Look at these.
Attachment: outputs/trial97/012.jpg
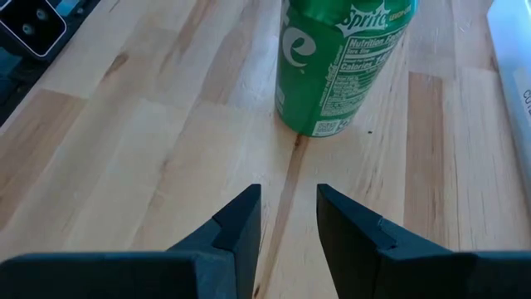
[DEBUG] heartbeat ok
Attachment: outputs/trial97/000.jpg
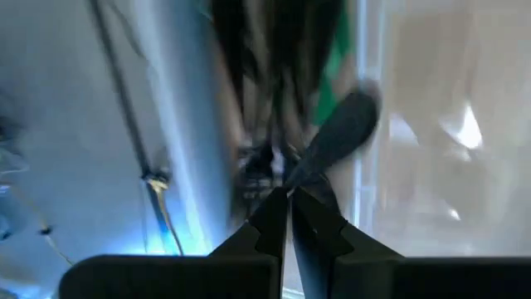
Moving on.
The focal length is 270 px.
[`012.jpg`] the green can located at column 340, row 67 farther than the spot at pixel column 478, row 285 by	0.10 m.
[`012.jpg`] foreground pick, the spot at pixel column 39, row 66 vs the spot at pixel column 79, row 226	The spot at pixel column 79, row 226.
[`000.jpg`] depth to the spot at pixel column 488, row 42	0.14 m.
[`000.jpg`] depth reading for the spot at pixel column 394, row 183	0.19 m.
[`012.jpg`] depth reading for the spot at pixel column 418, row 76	0.24 m.
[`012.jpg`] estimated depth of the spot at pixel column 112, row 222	0.18 m.
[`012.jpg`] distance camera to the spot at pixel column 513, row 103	0.23 m.
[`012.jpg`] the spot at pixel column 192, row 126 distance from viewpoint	0.22 m.
